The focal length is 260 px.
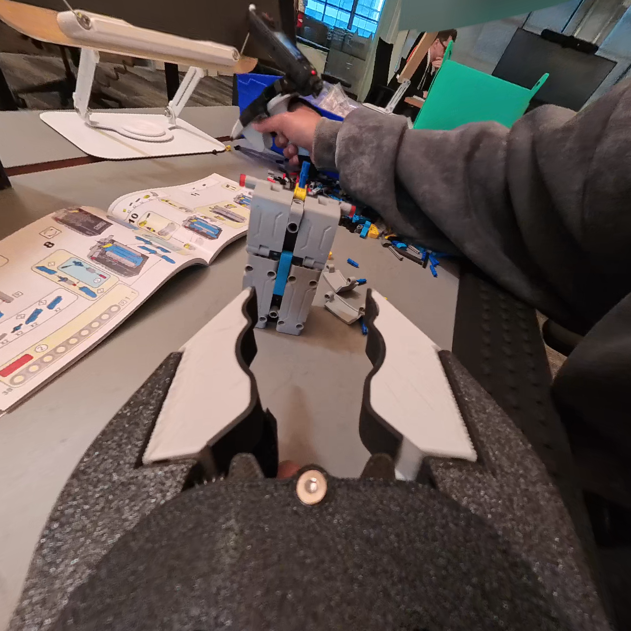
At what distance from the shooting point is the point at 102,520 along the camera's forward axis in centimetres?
5.0

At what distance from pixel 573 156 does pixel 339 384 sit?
306 millimetres

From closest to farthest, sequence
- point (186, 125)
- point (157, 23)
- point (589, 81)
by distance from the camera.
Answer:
1. point (157, 23)
2. point (186, 125)
3. point (589, 81)

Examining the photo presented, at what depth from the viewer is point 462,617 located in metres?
0.038

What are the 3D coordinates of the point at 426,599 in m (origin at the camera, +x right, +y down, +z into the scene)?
(0.016, 0.042, 0.039)

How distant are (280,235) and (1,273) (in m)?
0.214

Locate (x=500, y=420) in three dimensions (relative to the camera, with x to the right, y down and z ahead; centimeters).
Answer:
(4.8, 2.7, 6.8)

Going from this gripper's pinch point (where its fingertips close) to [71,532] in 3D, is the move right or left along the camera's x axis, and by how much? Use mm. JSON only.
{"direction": "left", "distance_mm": 45}

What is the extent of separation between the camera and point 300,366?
219mm

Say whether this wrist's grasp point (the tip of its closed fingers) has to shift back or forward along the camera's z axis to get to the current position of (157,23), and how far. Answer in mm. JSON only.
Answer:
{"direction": "forward", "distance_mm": 163}

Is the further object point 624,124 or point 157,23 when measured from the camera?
point 157,23

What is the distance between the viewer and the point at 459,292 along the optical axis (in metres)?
0.356

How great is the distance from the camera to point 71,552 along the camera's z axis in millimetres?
46

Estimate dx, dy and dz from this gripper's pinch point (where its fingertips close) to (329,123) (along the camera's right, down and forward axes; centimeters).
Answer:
(2.1, -27.5, 24.7)

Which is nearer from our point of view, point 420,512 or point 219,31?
point 420,512

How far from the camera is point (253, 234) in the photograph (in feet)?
0.566

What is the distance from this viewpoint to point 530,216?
0.963 ft

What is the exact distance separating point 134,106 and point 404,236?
299.8 centimetres

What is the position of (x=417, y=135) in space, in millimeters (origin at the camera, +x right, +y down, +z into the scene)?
(137, -242, 356)

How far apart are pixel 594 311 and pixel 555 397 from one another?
0.141 metres

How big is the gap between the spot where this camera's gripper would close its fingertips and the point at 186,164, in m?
0.396

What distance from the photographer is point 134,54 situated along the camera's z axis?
0.309m

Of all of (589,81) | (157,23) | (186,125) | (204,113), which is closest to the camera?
(157,23)

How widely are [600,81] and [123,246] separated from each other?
6.884 metres

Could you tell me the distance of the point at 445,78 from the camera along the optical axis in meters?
1.110

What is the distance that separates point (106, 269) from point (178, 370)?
0.629 feet

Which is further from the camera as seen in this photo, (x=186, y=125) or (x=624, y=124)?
(x=186, y=125)
